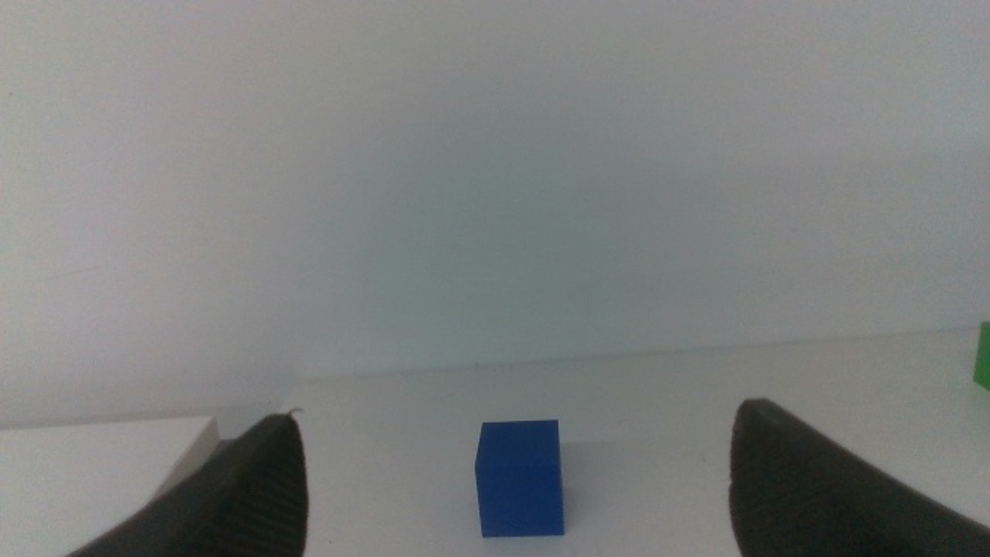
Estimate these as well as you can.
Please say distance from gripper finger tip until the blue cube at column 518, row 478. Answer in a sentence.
From the fingertips, the distance to the blue cube at column 518, row 478 comes to 12.0 inches.
